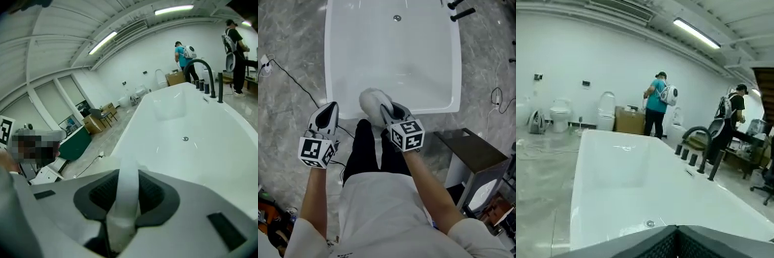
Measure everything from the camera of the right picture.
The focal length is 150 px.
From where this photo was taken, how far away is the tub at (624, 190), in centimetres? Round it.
121 cm
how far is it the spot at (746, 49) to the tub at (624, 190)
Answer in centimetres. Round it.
363 cm
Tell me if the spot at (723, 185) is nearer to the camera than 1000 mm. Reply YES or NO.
NO
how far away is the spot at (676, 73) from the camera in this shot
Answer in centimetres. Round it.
390 cm
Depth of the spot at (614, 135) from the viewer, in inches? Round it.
53 in
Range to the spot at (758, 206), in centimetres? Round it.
140 cm
